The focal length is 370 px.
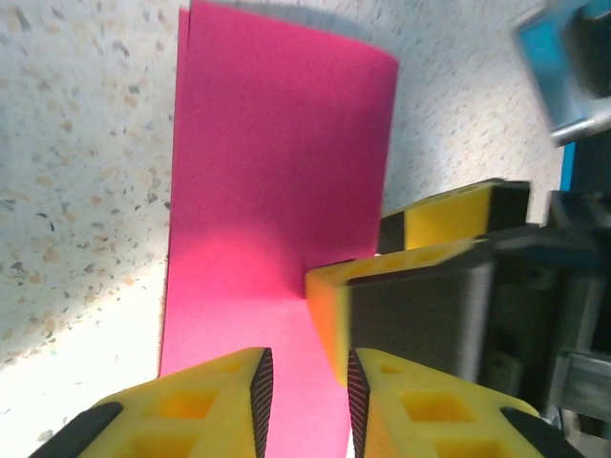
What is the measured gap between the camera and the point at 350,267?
124 millimetres

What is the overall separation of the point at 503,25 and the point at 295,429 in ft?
1.01

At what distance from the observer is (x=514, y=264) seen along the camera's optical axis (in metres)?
0.09

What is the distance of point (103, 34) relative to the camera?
0.325 feet

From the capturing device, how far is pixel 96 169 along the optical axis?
0.10 metres

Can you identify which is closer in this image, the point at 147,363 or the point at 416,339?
the point at 416,339

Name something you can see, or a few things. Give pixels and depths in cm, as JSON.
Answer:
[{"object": "paper", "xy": [277, 143], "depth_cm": 13.7}]

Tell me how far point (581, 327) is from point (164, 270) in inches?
4.57

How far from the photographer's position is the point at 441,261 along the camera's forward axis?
0.10m

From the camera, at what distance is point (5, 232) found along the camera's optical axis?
0.298 feet

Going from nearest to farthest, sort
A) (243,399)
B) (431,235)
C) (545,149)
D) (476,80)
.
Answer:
(243,399)
(431,235)
(476,80)
(545,149)

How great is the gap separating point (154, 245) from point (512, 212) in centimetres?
15.0

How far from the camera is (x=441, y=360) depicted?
0.10m

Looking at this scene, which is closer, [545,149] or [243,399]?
[243,399]

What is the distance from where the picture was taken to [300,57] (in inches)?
5.43

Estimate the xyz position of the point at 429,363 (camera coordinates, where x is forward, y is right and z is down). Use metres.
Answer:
(0.099, 0.033, 0.036)

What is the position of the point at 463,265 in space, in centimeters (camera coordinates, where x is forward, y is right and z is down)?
(9.0, 3.8, 0.9)

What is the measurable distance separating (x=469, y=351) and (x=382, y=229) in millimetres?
105
